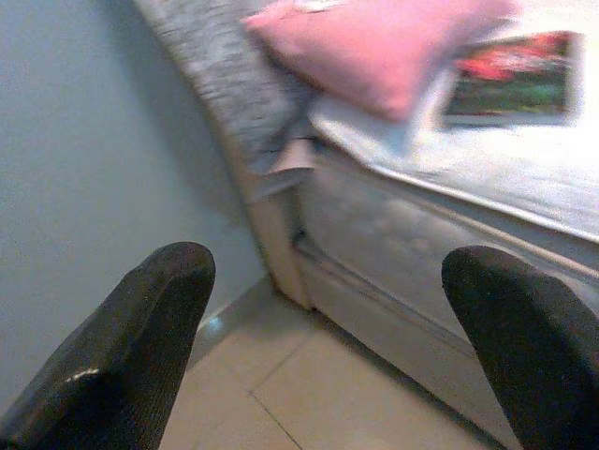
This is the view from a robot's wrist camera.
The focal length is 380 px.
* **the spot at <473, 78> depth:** 21.6 inches
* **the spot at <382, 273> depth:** 26.9 inches
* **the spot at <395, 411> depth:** 32.1 inches
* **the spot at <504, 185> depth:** 16.9 inches
